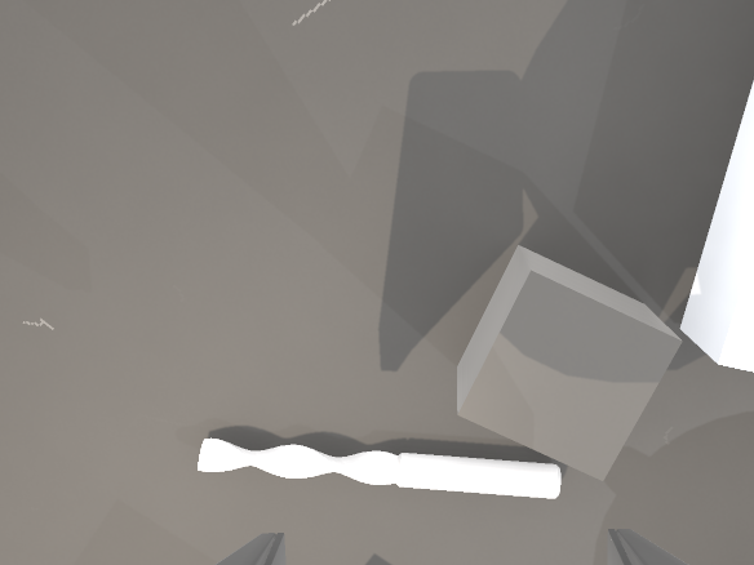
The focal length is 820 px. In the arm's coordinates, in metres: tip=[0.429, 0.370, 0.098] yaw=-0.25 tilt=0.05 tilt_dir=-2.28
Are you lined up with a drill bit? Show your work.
Drill bit: at (391, 468)
Where the gripper would land: (447, 449)
Gap right in the picture ≈ -0.014 m
Gap up in the picture ≈ -0.002 m
Picture right, in the arm's axes = (cos(yaw), sin(yaw)) = (cos(-0.25), sin(-0.25)) = (0.969, -0.247)
Picture up, in the arm's axes = (-sin(yaw), cos(yaw)) = (0.247, 0.969)
Move = gap right × picture right + gap up × picture up = -0.014 × (0.969, -0.247) + (-0.002) × (0.247, 0.969) = (-0.014, 0.002) m
Goal = tip + move = (0.429, 0.370) + (-0.014, 0.002) = (0.415, 0.372) m
Distance to move = √((-0.014)² + 0.002²) = 0.014 m
Lined up (within 0.02 m)? 0.014 < 0.02, so yes
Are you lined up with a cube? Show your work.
Cube: at (562, 364)
Where the gripper would land: (447, 449)
Gap right in the picture ≈ 0.022 m
Gap up in the picture ≈ 0.030 m
Picture right, in the arm's axes = (cos(yaw), sin(yaw)) = (cos(-0.25), sin(-0.25)) = (0.969, -0.247)
Picture up, in the arm's axes = (-sin(yaw), cos(yaw)) = (0.247, 0.969)
Move = gap right × picture right + gap up × picture up = 0.022 × (0.969, -0.247) + 0.030 × (0.247, 0.969) = (0.029, 0.024) m
Goal = tip + move = (0.429, 0.370) + (0.029, 0.024) = (0.458, 0.394) m
Distance to move = √(0.029² + 0.024²) = 0.038 m
Lined up (within 0.02 m)? 0.038 ≥ 0.02, so no
